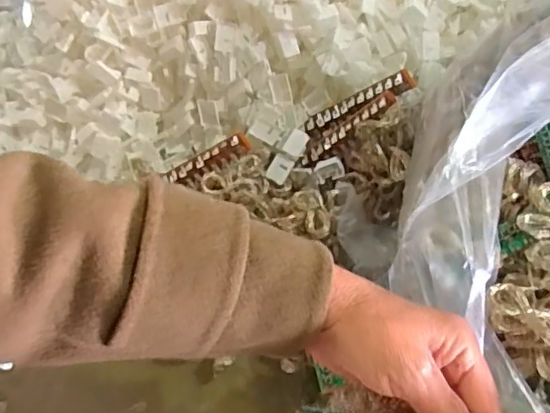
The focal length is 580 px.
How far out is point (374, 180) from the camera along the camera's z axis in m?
0.534

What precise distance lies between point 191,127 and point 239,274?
0.319m

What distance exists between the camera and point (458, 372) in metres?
0.311

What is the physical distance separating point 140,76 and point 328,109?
0.184 meters

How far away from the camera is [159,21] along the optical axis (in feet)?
1.805

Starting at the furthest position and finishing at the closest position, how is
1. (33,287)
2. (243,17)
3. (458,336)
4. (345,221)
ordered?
(243,17), (345,221), (458,336), (33,287)

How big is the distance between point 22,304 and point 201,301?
82 millimetres

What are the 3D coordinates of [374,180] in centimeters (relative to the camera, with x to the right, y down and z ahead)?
(9.2, -2.4, 53.4)

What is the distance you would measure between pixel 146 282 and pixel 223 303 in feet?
0.132

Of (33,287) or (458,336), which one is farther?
(458,336)

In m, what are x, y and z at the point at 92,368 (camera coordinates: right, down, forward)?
(-0.174, 0.155, 0.567)

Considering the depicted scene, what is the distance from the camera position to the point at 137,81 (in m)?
0.574

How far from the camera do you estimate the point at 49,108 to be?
580 mm

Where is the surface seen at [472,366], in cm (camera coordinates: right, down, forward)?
(10.8, 8.7, 30.9)

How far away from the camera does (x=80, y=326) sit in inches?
11.75

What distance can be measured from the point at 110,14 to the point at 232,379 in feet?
1.191

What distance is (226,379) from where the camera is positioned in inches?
21.47

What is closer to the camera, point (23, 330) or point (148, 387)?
point (23, 330)

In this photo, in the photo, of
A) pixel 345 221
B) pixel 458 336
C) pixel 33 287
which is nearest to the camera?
pixel 33 287

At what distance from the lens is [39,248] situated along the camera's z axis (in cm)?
28.1

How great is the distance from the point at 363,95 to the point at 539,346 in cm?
26.5

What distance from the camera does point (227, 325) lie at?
0.304 m

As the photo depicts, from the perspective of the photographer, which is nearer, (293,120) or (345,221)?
(345,221)
